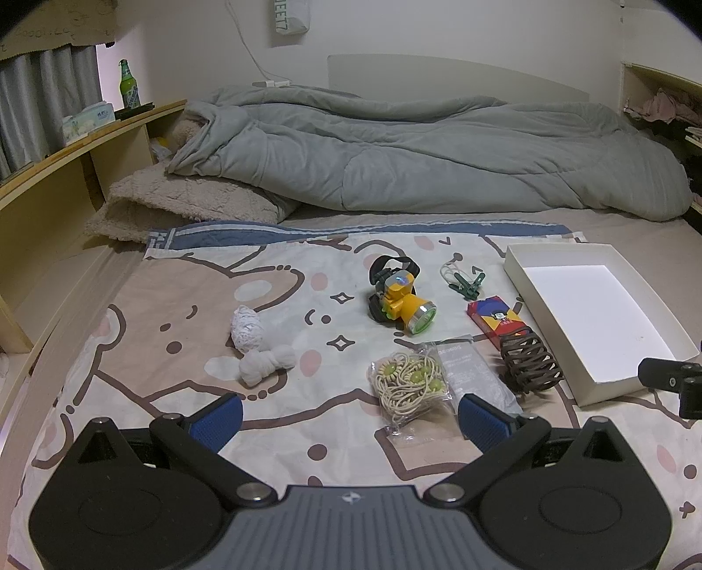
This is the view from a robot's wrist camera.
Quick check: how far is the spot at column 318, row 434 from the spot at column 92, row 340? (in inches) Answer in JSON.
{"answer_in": 14.8}
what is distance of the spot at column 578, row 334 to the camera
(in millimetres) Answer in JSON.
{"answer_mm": 415}
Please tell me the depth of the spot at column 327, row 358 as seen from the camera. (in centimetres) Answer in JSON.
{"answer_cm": 41.8}
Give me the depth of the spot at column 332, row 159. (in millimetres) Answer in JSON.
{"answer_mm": 696}
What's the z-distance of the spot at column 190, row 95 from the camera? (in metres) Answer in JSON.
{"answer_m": 0.930}
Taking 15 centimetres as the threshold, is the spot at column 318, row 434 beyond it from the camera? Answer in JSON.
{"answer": true}
